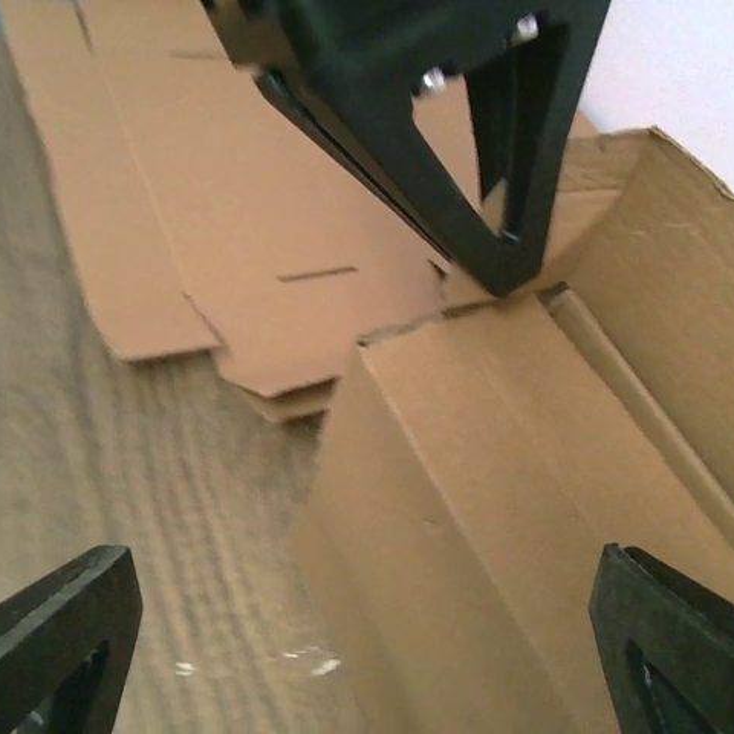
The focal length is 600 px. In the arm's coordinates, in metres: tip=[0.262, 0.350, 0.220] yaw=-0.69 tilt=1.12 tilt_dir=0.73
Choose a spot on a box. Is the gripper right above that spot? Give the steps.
Box: pixel (656, 404)
Going straight down, the gripper lands at: (220, 731)
Gap right in the picture ≈ 0.086 m
Gap up in the picture ≈ 0.061 m
Picture right, in the arm's axes = (cos(yaw), sin(yaw)) = (cos(-0.69), sin(-0.69)) = (0.771, -0.637)
Picture up, in the arm's axes = (-sin(yaw), cos(yaw)) = (0.637, 0.771)
Move = gap right · picture right + gap up · picture up = 0.086 · (0.771, -0.637) + 0.061 · (0.637, 0.771) = (0.105, -0.008) m
Target = tip + move = (0.262, 0.350) + (0.105, -0.008) = (0.367, 0.342) m
Length of the move = √(0.105² + (-0.008)²) = 0.105 m
Lined up (within 0.02 m)? 0.105 ≥ 0.02, so no
